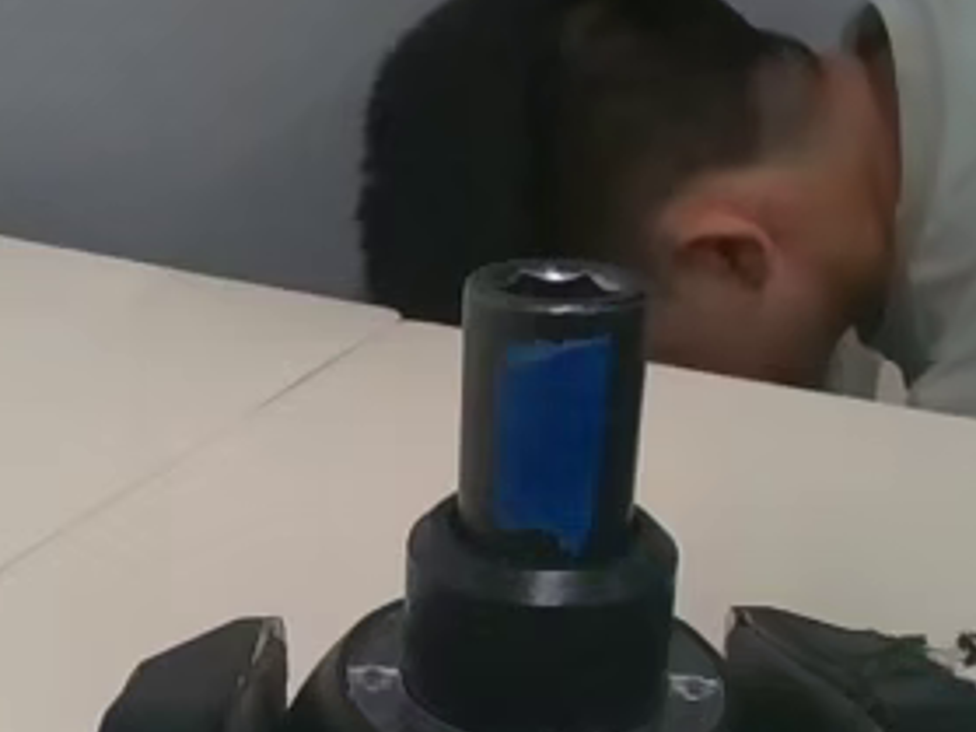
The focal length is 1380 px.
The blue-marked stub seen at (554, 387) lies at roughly 0.075 m from the camera.
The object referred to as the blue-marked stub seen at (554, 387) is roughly 0.011 m long.
